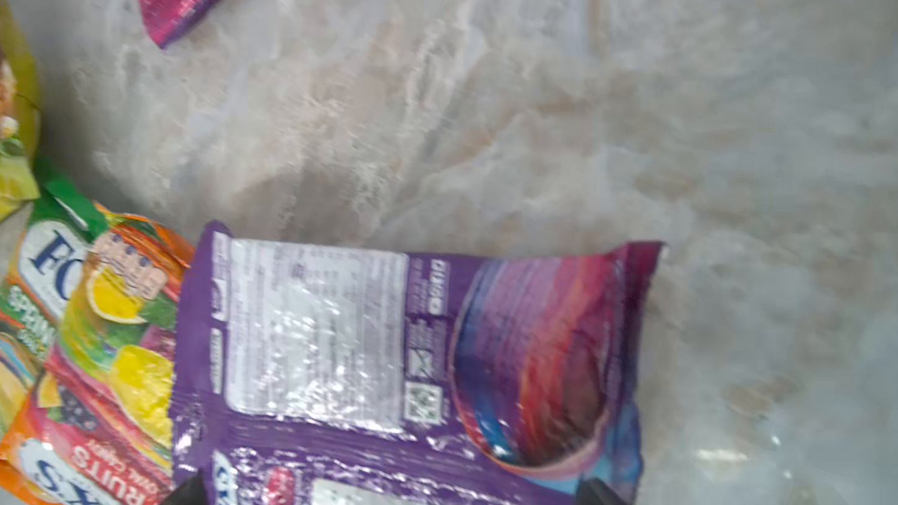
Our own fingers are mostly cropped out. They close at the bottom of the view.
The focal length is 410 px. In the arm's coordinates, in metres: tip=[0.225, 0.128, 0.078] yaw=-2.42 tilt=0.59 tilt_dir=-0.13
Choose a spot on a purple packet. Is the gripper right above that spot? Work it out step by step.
Purple packet: at (409, 357)
Where the gripper would land: (434, 437)
Error right in the image ≈ -0.008 m
Error up in the image ≈ 0.023 m
Image right, in the arm's axes = (cos(yaw), sin(yaw)) = (cos(-2.42), sin(-2.42)) = (-0.751, -0.661)
Image up, in the arm's axes = (-sin(yaw), cos(yaw)) = (0.661, -0.751)
Move = error right · image right + error up · image up = -0.008 · (-0.751, -0.661) + 0.023 · (0.661, -0.751) = (0.021, -0.012) m
Goal = tip + move = (0.225, 0.128) + (0.021, -0.012) = (0.246, 0.116) m
Length of the move = √(0.021² + (-0.012)²) = 0.024 m
Lined up (within 0.02 m)? 0.024 ≥ 0.02, so no
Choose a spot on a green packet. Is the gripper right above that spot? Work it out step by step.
Green packet: at (21, 307)
Where the gripper would land: (434, 437)
Error right in the image ≈ -0.222 m
Error up in the image ≈ 0.026 m
Image right, in the arm's axes = (cos(yaw), sin(yaw)) = (cos(-2.42), sin(-2.42)) = (-0.751, -0.661)
Image up, in the arm's axes = (-sin(yaw), cos(yaw)) = (0.661, -0.751)
Move = error right · image right + error up · image up = -0.222 · (-0.751, -0.661) + 0.026 · (0.661, -0.751) = (0.184, 0.127) m
Goal = tip + move = (0.225, 0.128) + (0.184, 0.127) = (0.409, 0.255) m
Length of the move = √(0.184² + 0.127²) = 0.224 m
Lined up (within 0.02 m)? 0.224 ≥ 0.02, so no
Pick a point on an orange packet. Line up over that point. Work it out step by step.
Orange packet: at (91, 458)
Where the gripper would land: (434, 437)
Error right in the image ≈ -0.150 m
Error up in the image ≈ -0.029 m
Image right, in the arm's axes = (cos(yaw), sin(yaw)) = (cos(-2.42), sin(-2.42)) = (-0.751, -0.661)
Image up, in the arm's axes = (-sin(yaw), cos(yaw)) = (0.661, -0.751)
Move = error right · image right + error up · image up = -0.150 · (-0.751, -0.661) + (-0.029) · (0.661, -0.751) = (0.093, 0.121) m
Goal = tip + move = (0.225, 0.128) + (0.093, 0.121) = (0.318, 0.249) m
Length of the move = √(0.093² + 0.121²) = 0.153 m
Lined up to begin with (within 0.02 m)? 0.153 ≥ 0.02, so no
